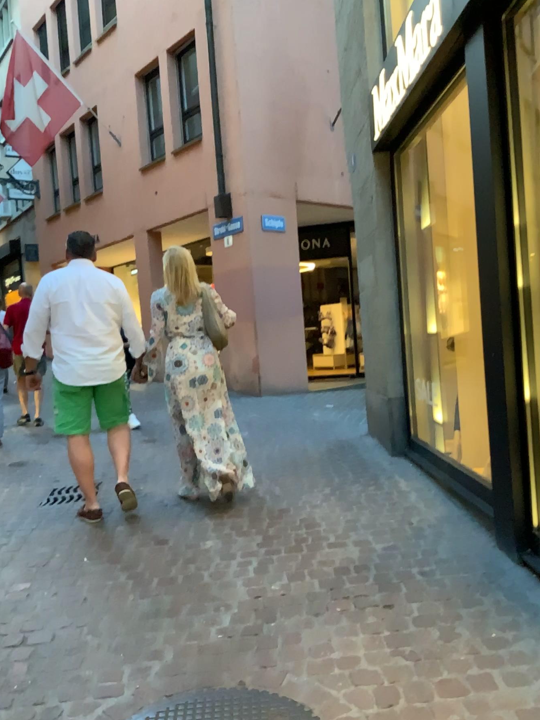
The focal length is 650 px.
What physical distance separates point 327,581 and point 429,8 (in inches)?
110

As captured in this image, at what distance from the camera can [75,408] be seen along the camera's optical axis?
156 inches

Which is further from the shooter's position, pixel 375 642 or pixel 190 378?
pixel 190 378

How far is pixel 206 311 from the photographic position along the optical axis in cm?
419

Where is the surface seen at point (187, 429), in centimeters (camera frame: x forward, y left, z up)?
(413, 52, -44)

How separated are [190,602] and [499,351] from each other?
1775 millimetres

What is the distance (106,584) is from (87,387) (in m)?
1.30

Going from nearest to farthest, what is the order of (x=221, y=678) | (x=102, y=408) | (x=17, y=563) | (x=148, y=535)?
(x=221, y=678), (x=17, y=563), (x=148, y=535), (x=102, y=408)

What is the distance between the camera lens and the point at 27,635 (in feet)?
8.77

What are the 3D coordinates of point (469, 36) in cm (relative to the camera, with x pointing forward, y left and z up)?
(292, -91, 148)

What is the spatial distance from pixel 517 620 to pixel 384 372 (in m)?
2.66

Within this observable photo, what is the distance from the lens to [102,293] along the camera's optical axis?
12.9 ft

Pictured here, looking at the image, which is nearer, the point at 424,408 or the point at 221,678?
the point at 221,678

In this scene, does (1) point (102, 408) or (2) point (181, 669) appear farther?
(1) point (102, 408)

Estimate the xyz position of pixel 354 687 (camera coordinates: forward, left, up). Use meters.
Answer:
(2.15, -0.28, -1.08)

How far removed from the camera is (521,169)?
2.92m

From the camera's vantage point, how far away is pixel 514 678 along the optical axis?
6.90 feet

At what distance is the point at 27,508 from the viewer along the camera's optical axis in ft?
14.3

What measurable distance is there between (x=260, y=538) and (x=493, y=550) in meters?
1.21

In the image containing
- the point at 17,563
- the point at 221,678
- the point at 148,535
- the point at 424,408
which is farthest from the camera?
the point at 424,408

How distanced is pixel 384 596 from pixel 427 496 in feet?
4.61

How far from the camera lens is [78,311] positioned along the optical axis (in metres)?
3.86

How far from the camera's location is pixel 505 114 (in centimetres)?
288
